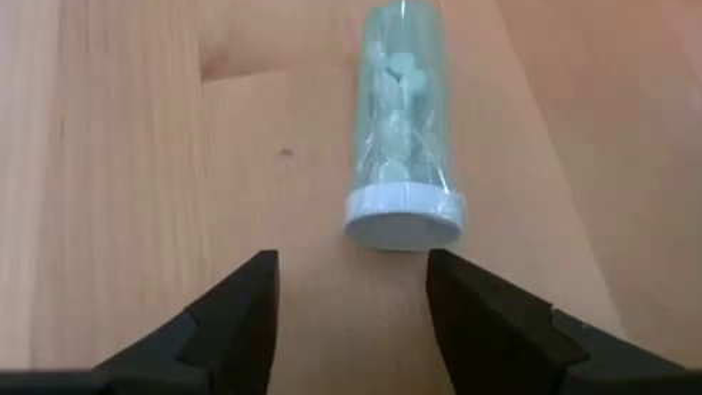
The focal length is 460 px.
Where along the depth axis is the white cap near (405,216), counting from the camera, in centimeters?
10 cm.

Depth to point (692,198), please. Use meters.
0.13 m.

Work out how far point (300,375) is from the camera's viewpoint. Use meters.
0.11 m.

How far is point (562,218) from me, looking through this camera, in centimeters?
12 cm.

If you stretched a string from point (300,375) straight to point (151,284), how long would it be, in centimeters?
4 cm.

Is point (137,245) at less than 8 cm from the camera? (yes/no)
No.

